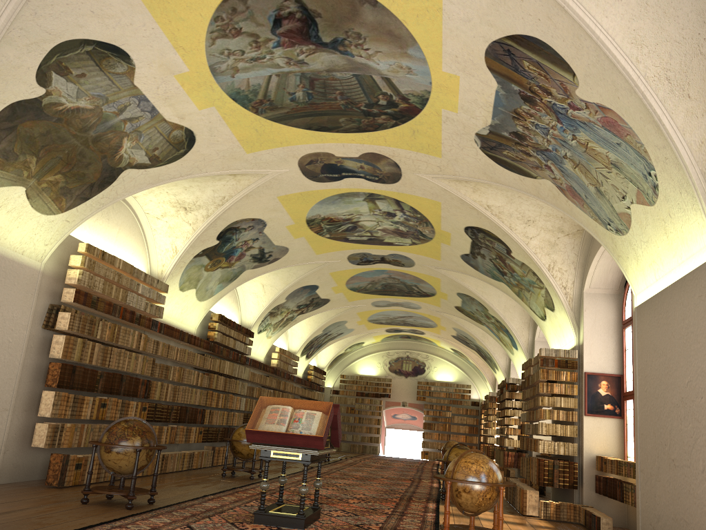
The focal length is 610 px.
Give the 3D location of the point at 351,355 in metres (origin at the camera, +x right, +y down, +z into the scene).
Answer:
(-0.12, 5.22, 41.07)

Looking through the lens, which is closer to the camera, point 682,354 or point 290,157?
point 682,354

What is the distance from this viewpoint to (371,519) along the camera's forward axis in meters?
11.0

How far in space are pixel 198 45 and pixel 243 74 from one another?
107 cm

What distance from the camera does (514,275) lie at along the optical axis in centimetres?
1713

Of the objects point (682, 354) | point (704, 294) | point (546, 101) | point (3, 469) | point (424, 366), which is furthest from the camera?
point (424, 366)

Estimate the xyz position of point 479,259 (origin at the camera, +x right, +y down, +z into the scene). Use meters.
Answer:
(3.74, -0.53, 18.06)

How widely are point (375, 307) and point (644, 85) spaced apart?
23.4 m

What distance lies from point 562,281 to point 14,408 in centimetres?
1221

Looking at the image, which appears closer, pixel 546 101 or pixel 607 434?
pixel 546 101

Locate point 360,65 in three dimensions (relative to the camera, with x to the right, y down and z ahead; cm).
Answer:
(12, -353, 1020)

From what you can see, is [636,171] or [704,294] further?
[636,171]

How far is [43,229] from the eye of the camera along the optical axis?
38.4ft

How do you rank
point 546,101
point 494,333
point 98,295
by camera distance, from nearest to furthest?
point 546,101 < point 98,295 < point 494,333

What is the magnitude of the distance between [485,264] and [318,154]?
688cm

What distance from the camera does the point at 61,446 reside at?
12090mm

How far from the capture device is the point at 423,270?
877 inches

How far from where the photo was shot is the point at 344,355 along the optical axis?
40.8 metres

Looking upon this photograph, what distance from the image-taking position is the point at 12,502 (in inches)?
374

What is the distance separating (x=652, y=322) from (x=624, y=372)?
5012 millimetres

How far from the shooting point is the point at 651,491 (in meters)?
9.09

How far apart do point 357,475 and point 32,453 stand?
11.3 meters

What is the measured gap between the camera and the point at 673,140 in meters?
7.39
